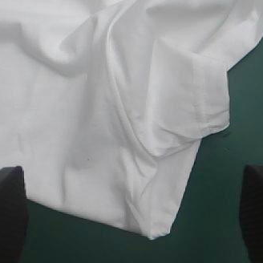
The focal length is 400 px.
1. Could you estimate how far the T-shirt at (x=71, y=53) is from the camera? Answer in a sentence.
That's 313 mm.
2. What lateral correction lines the TCP up with the T-shirt at (x=71, y=53)? Tell me briefly.
45 mm to the left.
